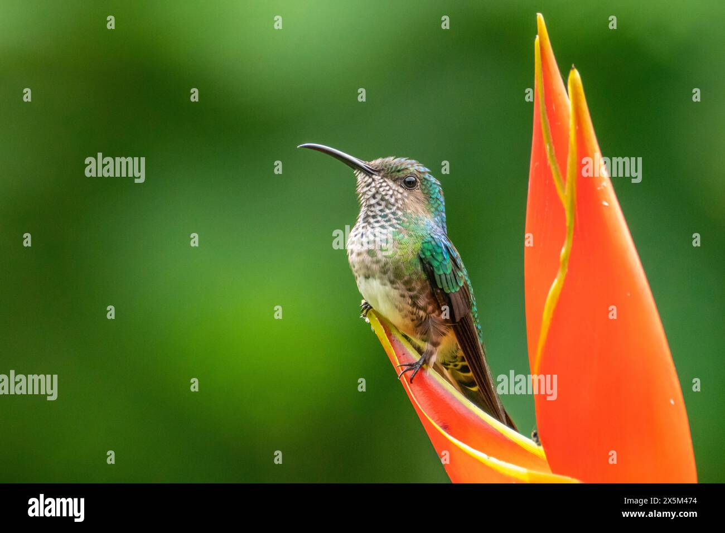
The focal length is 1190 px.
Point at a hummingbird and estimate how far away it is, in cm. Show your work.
Location: (417, 274)
Opposite edges: (333, 148), (511, 426)
Size in pixels = √((511 − 333)² + (426 − 148)²) = 330 px
Actual size ≈ 8.9 cm
Depth = focal length × actual size ÷ size in pixels = 1190 × 8.9 ÷ 330 = 32.1 cm
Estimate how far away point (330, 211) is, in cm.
41.0
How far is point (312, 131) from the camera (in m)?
0.407
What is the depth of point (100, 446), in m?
0.403
